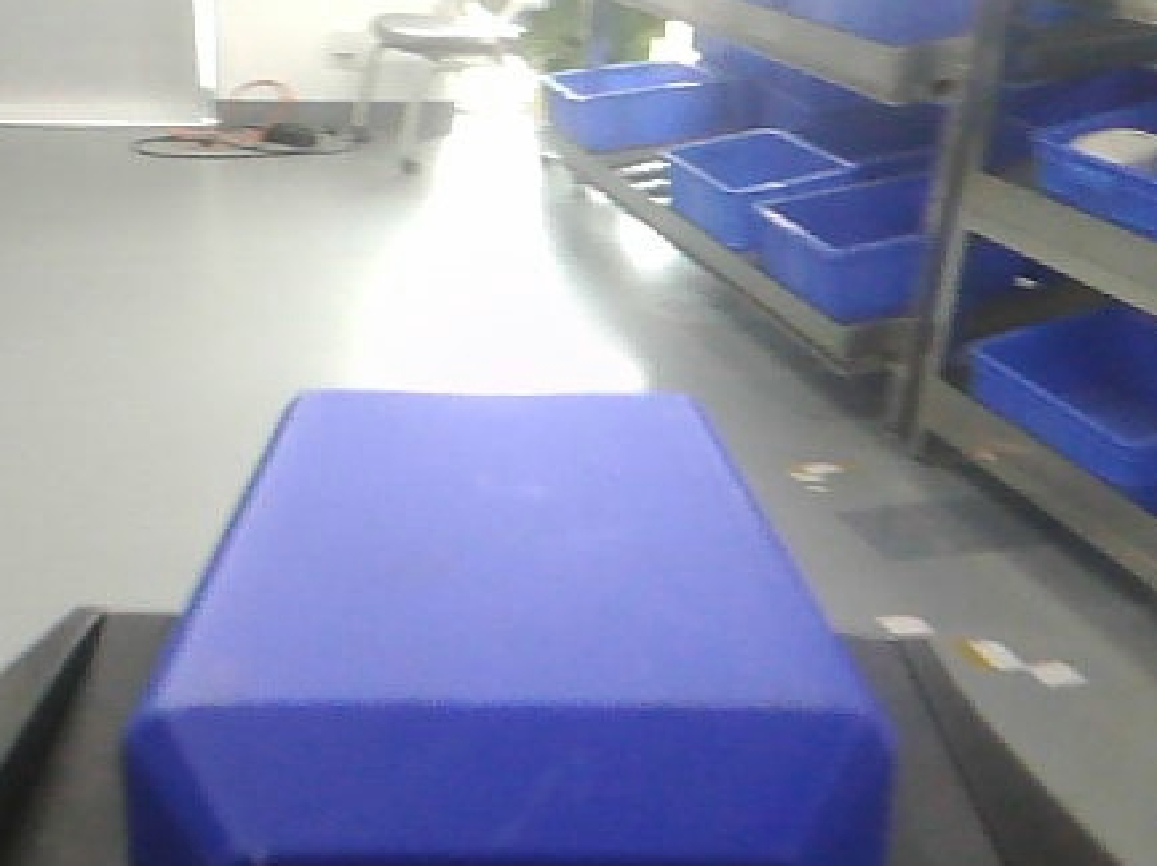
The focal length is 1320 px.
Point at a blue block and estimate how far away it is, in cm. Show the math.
Position in the image: (511, 739)
Edges: (126, 758), (891, 762)
Span in pixels = sqrt((891 - 126)^2 + (762 - 758)^2) = 765 px
Real span: about 4.2 cm
Depth = focal length * real span / span in pixels = 1320 * 4.2 / 765 = 7.2 cm
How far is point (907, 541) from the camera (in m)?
2.138
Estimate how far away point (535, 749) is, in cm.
7.4
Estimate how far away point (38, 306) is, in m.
3.101
